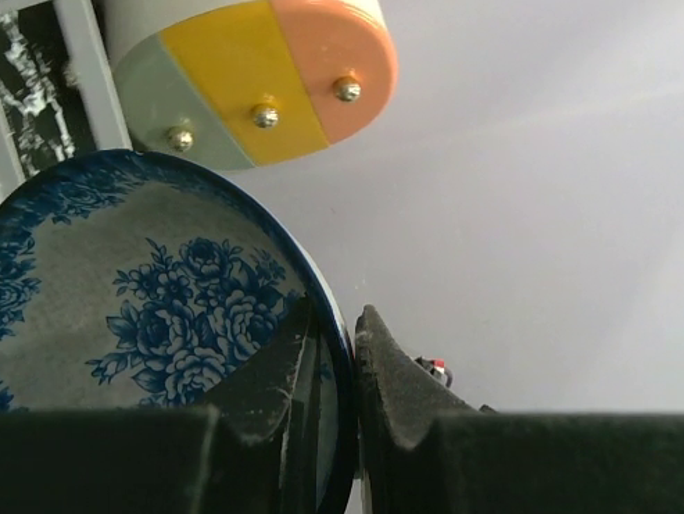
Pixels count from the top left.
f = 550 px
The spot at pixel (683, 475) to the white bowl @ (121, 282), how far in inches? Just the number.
6.1
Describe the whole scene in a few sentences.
A dark two-fingered gripper is closed around the rim of a white dish decorated with blue flowers and a dark blue edge, at the lower left of the view. Above it is a rounded object with green, yellow and orange sections, each with a shiny metallic knob, and to its left is part of a light grey frame around a black and white patterned area. The rest of the background is a plain pale grey surface, with a small red and dark object partly hidden behind the gripper.
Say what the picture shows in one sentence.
A dark gripper holds the edge of a blue-and-white floral dish over a pale surface, near a rounded object with green, yellow and orange sections.
